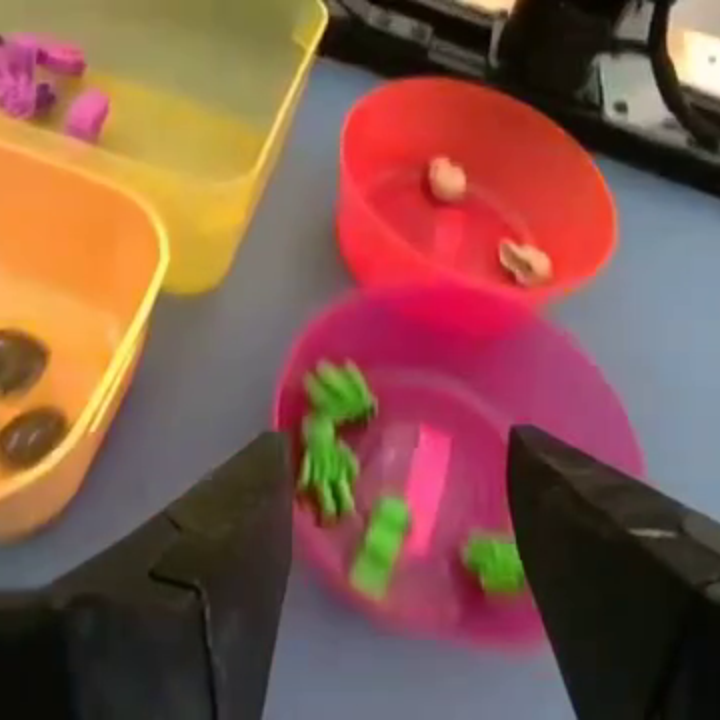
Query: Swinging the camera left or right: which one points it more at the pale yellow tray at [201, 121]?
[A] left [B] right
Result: A
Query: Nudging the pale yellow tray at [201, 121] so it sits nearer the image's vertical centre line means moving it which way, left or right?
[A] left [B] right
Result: B
